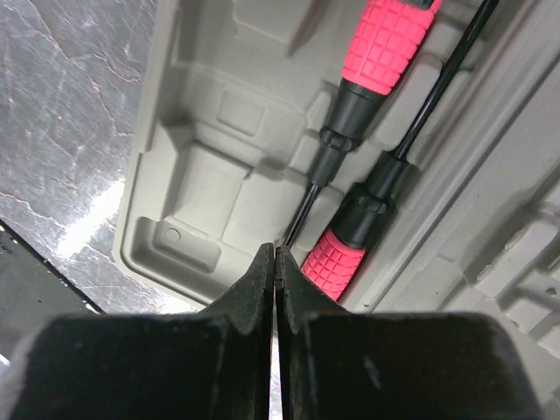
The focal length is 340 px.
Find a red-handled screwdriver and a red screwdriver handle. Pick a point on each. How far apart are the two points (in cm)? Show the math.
Red-handled screwdriver: at (331, 264), depth ≈ 15.2 cm
Red screwdriver handle: at (391, 28), depth ≈ 10.9 cm
Offset in the image plane ≈ 8.3 cm
Depth offset = 15.2 - 10.9 = 4.3 cm
Distance = √(offset in the image plane² + depth offset²) = √(8.3² + 4.3²) = 9.3 cm
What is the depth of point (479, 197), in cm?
13.6
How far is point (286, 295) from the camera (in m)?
0.090
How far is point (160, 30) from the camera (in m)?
0.126
